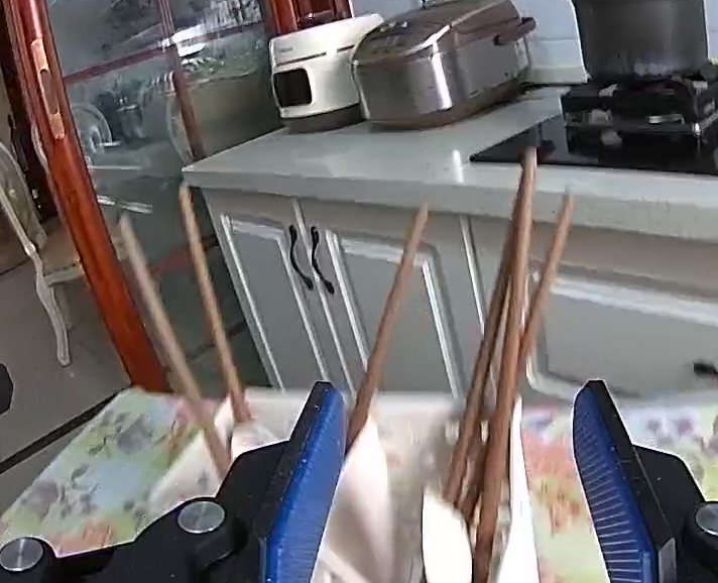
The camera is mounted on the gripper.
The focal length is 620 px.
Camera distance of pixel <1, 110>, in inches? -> I'd estimate 198.3 in.
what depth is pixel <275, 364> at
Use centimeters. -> Pixel <275, 364> sits about 148.5 cm away.
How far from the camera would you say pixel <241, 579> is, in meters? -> 0.077 m from the camera.
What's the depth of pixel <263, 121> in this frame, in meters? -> Its depth is about 1.663 m.
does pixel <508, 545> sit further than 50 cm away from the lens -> No.
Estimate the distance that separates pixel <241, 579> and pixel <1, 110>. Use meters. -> I get 6.257 m.
